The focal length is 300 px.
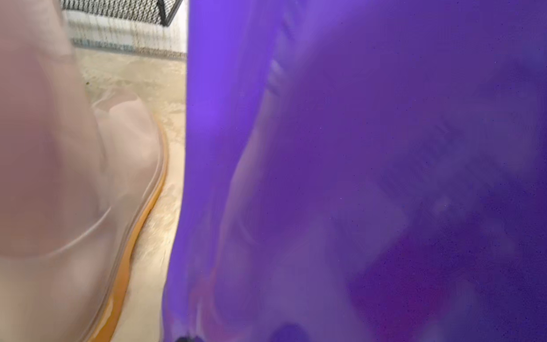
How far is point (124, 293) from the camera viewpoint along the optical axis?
20.7cm

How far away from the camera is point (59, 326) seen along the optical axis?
5.70 inches

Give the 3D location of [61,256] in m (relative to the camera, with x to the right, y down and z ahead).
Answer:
(-0.101, 0.038, 0.132)

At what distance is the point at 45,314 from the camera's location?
0.443 ft

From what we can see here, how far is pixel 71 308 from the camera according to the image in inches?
5.81

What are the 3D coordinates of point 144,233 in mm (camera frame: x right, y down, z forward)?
(-109, 50, 242)

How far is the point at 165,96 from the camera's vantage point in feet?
1.256

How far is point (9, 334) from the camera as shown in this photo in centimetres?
12.7

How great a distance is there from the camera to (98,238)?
6.24 inches

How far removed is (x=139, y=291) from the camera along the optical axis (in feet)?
0.690

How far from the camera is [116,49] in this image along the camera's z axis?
43.6cm
